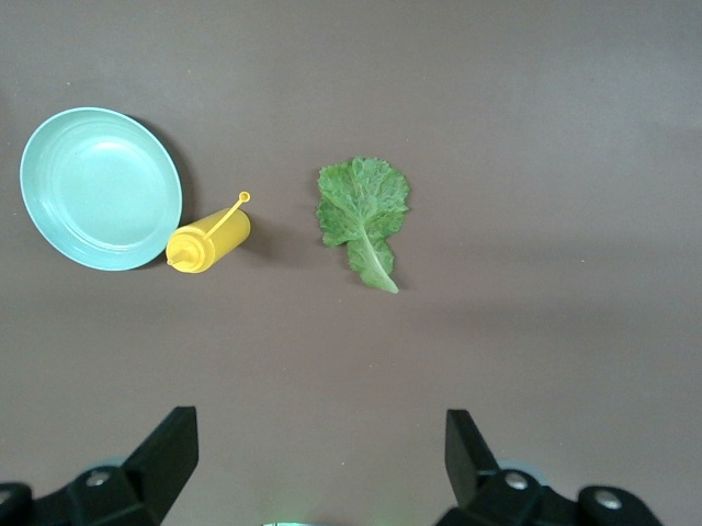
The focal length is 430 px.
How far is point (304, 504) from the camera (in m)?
0.659
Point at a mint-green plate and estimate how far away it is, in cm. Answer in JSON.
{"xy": [99, 180], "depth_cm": 53.0}
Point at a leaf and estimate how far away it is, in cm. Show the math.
Location: (362, 208)
Edge pixels: (358, 270), (365, 159)
Apparent size = sqrt((365 - 358)**2 + (270 - 159)**2) = 111 px
Actual size ~ 13.7 cm
Distance = focal length * actual size / apparent size = 430 * 13.7 / 111 = 53.1 cm
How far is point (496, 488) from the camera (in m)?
0.103
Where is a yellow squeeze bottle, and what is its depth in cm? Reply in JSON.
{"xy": [203, 241], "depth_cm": 40.4}
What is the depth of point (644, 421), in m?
0.603
